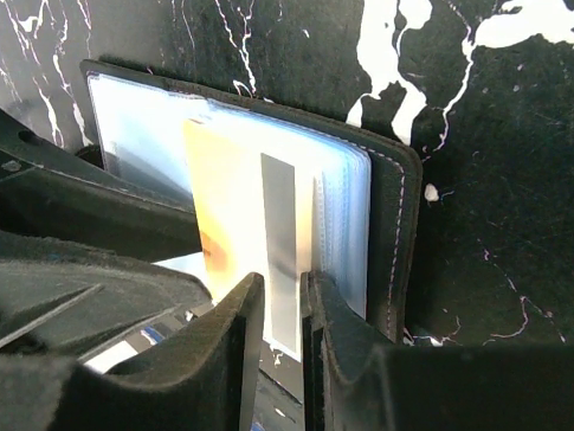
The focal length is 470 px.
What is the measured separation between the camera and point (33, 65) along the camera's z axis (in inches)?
9.61

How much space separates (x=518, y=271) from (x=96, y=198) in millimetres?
142

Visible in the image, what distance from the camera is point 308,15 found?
11.5cm

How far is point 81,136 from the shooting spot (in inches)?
9.73

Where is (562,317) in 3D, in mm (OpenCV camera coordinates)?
(65, 24, 106)

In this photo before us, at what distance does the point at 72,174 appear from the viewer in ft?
0.569

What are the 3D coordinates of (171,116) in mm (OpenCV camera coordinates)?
(-41, -35, 166)

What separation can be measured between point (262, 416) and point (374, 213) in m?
0.200

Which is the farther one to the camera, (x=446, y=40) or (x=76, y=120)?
(x=76, y=120)

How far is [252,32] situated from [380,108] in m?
0.044

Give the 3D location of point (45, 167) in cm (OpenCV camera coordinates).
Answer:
(-8.7, -1.7, 17.1)

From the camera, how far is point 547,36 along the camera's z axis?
0.269ft

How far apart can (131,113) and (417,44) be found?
0.119m

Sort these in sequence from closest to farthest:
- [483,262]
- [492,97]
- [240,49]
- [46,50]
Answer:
[492,97], [483,262], [240,49], [46,50]

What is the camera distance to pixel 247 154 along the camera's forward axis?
139 mm

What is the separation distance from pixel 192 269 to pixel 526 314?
13.3cm

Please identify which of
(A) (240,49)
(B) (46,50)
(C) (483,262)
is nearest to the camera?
(C) (483,262)

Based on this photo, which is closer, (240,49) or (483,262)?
(483,262)

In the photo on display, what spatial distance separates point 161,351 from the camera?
3.37 inches

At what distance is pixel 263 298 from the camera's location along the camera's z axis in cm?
15.6

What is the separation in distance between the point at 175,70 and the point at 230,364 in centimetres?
11.4

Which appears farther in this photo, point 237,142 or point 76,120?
point 76,120

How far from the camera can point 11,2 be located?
0.226 meters
